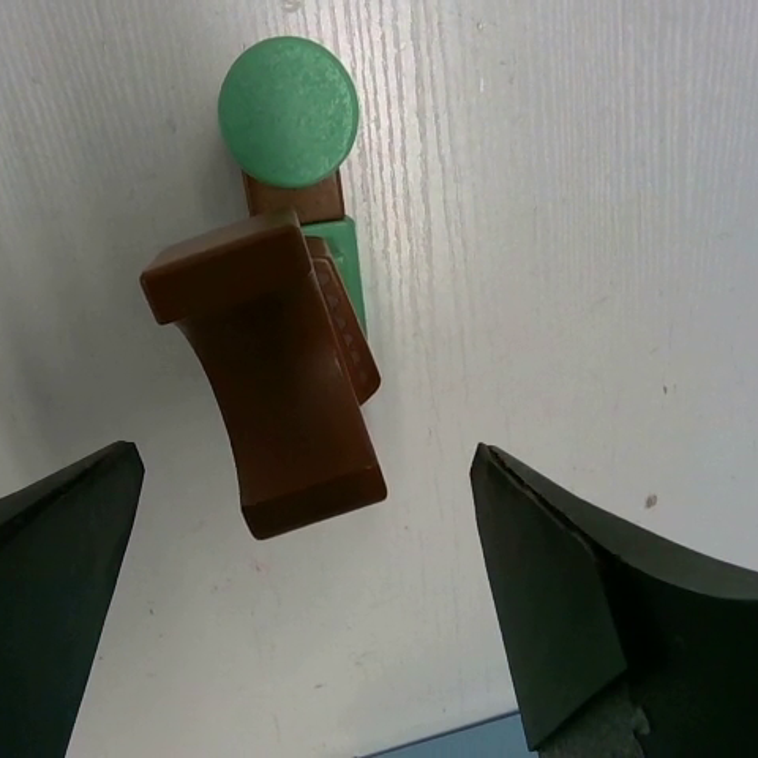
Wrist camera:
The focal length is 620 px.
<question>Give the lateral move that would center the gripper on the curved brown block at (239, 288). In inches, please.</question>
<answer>0.4 inches to the left</answer>
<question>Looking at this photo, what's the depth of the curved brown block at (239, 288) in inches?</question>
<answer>4.4 inches</answer>
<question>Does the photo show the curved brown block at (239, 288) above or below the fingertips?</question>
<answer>above</answer>
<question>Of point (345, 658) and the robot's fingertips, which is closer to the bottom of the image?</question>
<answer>point (345, 658)</answer>
